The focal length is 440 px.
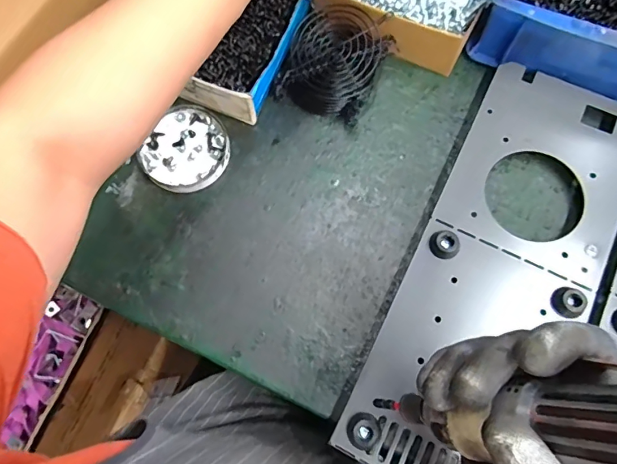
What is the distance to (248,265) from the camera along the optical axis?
0.407 m

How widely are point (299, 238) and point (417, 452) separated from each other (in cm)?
19.7

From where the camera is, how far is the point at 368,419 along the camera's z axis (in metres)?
0.353

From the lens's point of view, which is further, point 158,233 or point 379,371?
point 158,233

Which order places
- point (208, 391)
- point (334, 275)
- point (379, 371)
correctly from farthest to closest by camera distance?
1. point (208, 391)
2. point (334, 275)
3. point (379, 371)

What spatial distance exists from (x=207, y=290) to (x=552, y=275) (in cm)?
30.0

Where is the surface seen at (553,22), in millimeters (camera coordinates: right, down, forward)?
(212, -181, 381)

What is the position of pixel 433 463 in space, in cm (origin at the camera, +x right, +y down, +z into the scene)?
(9.4, 17.5, 34.3)

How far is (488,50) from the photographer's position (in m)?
0.444

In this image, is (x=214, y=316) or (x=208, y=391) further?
(x=208, y=391)

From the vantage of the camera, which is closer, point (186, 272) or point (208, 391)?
point (186, 272)

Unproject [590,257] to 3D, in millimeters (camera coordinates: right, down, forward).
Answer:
(242, 22, 386)

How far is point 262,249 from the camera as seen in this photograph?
0.410 metres

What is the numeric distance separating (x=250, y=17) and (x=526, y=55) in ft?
0.925

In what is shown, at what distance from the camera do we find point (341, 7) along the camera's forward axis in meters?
0.428

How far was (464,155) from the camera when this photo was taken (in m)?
0.415

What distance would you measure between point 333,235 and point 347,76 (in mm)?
159

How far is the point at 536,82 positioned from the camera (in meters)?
0.436

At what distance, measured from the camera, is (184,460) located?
28.6 cm

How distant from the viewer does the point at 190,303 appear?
15.63 inches

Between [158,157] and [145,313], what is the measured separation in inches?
5.88

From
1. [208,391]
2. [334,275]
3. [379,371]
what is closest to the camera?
[379,371]

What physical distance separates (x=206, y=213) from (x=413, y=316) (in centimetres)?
21.0
